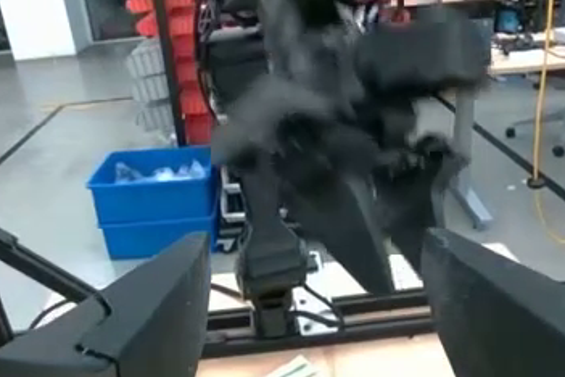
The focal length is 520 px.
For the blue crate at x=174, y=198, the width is 55.6 centimeters.
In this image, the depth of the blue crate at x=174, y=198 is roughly 235.8 centimeters.
